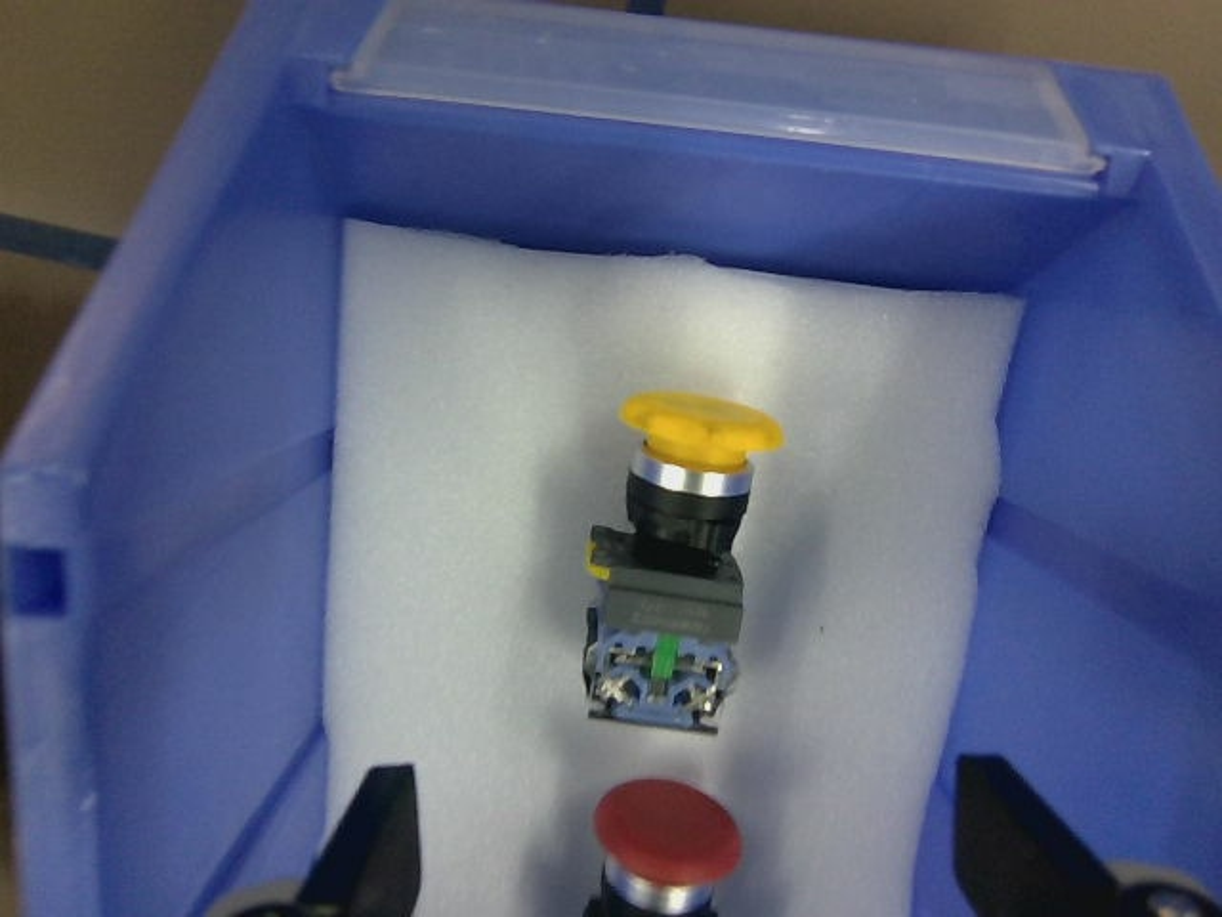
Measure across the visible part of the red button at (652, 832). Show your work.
Actual size ≈ 3.6 cm
Opposite edges: (596, 832), (737, 832)
Apparent size = 737 − 596 = 141 px
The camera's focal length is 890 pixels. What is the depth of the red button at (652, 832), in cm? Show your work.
Depth = focal length × actual size / apparent size = 890 × 3.6 / 141 = 22.7 cm
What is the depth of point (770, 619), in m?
0.239
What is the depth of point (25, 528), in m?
0.120
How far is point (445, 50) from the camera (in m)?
0.182
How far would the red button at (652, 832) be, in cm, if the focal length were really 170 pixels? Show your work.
Depth = focal length × actual size / apparent size = 170 × 3.6 / 141 = 4.3 cm
